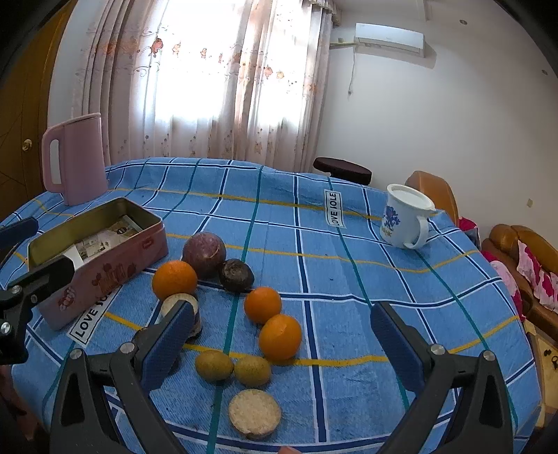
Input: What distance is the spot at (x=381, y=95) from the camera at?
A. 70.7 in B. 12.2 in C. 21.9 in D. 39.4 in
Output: A
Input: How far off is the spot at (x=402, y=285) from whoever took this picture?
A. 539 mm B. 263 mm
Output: B
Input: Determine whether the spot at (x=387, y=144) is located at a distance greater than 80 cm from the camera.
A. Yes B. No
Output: A
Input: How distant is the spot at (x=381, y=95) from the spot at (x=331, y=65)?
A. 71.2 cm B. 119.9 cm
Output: A
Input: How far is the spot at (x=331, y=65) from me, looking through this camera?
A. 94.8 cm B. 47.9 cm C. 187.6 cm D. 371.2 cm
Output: C
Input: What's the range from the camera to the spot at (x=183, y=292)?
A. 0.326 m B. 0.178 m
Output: B
